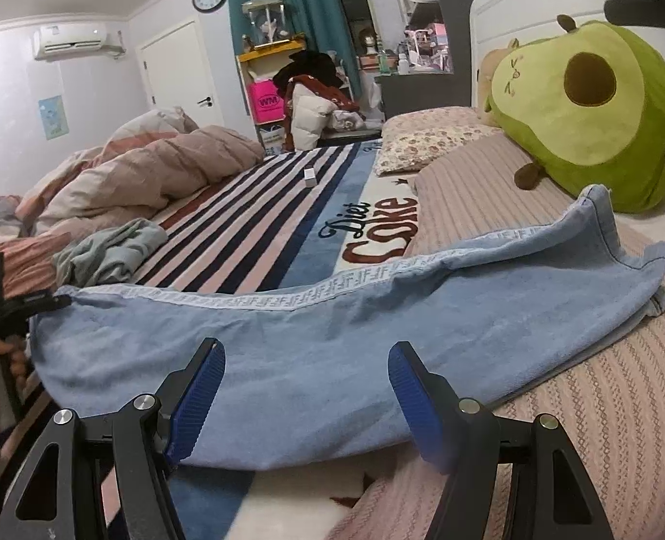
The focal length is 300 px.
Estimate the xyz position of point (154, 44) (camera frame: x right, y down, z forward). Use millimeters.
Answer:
(-1964, -2612, 2243)

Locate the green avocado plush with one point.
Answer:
[591,117]

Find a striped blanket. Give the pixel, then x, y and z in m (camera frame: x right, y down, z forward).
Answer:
[262, 209], at (-0.159, -0.139, 0.664)

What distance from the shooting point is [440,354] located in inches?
6.74

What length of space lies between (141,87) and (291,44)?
6.502 ft

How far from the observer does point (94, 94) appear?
1910mm

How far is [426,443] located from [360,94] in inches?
113.95

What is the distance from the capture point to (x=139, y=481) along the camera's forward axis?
4.3 cm

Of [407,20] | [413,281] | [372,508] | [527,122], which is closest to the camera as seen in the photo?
[372,508]

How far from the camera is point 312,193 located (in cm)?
69.8

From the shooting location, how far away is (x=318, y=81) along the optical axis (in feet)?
5.58

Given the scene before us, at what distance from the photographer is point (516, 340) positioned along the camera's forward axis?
0.14 meters

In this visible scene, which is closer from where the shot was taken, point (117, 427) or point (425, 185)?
point (117, 427)

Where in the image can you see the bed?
(602, 447)

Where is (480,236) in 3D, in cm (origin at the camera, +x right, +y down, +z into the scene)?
(14.2, -3.1, 26.1)

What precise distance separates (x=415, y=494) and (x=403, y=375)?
0.08 meters

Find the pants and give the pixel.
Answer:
(310, 340)

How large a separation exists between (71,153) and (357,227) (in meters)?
2.91

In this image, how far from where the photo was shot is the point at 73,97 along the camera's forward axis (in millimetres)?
1667

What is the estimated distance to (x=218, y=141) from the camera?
0.91 metres

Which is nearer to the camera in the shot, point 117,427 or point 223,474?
point 117,427
